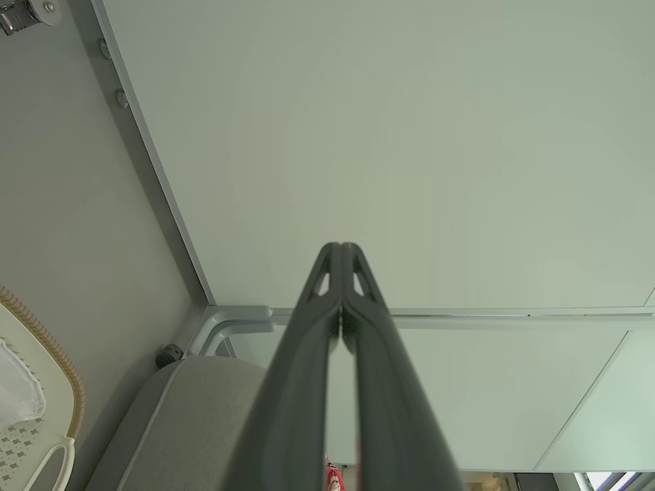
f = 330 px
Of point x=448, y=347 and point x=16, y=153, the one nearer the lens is point x=16, y=153.
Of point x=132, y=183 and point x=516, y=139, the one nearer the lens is point x=516, y=139.
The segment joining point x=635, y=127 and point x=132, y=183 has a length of 107.6 cm.
